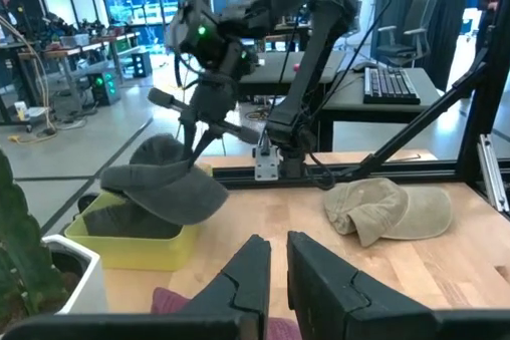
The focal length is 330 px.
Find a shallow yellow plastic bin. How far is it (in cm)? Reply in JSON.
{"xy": [134, 254], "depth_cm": 48.7}
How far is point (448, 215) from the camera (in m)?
0.550
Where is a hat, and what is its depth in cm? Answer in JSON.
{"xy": [376, 209], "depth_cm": 53.0}
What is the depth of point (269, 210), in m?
0.637
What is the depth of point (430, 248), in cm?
51.4
